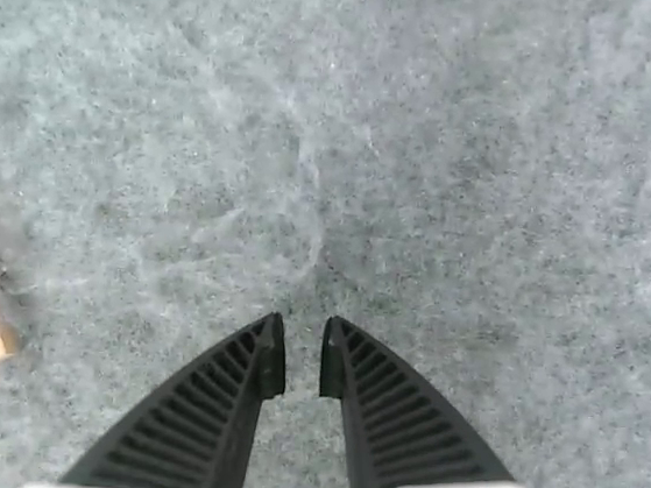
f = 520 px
| viewer distance to point 178,122 (mm) | 169 |
| point 188,218 camera range (mm) | 165 |
| spatial distance point 21,417 to point 25,9 (mm) | 128 |
